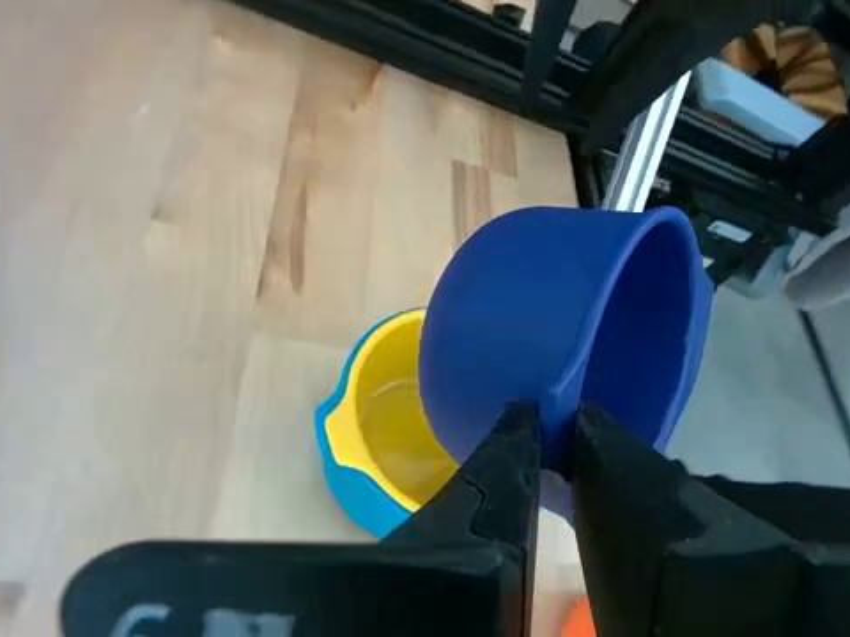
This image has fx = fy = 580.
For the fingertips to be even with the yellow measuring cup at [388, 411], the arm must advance 11.5 cm.
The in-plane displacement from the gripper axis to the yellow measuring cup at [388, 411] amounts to 5.5 cm left and 6.0 cm down.
